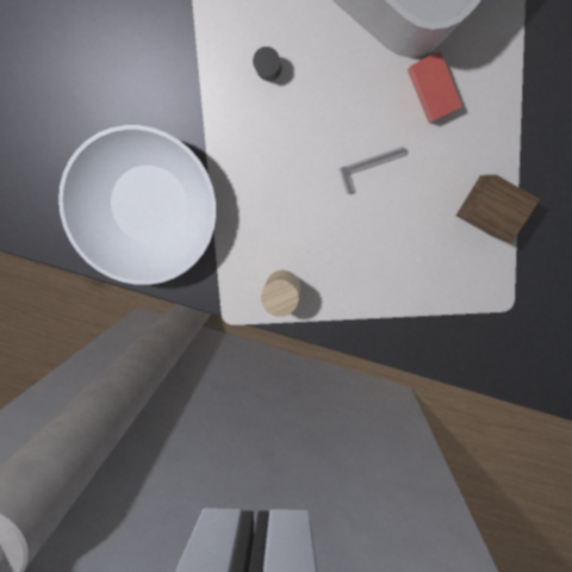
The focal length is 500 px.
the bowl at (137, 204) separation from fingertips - 14.1 in
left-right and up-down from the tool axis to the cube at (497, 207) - 6.1 in right, then 2.2 in up
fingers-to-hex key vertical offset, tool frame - 3.5 in up
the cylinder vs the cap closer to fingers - the cylinder
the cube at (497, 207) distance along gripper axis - 11.5 in
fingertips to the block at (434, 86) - 14.2 in
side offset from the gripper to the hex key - 2.4 in right
